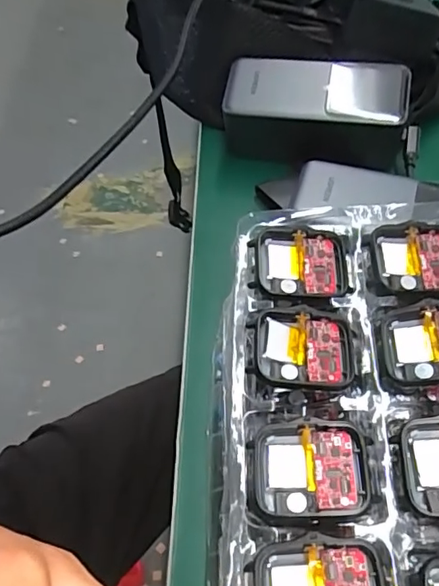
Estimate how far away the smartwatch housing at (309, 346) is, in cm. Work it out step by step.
Endpoints: (256, 351), (349, 350)
Real size ≈ 4.0 cm
Size in the image = sqrt((349 - 256)^2 + (351 - 350)^2) = 93 px
Focal length ≈ 500 px
Distance from the camera = focal length * real size / size in the image = 500 * 4.0 / 93 = 21.5 cm
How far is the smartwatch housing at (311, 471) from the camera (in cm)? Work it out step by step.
Endpoints: (254, 476), (366, 477)
Real size ≈ 4.3 cm
Size in the image = sqrt((366 - 254)^2 + (477 - 476)^2) = 112 px
Distance from the camera = focal length * real size / size in the image = 500 * 4.3 / 112 = 19.2 cm
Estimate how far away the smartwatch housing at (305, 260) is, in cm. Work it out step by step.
Endpoints: (257, 264), (340, 264)
Real size ≈ 4.0 cm
Size in the image = 340 - 257 = 83 px
Distance from the camera = focal length * real size / size in the image = 500 * 4.0 / 83 = 24.1 cm
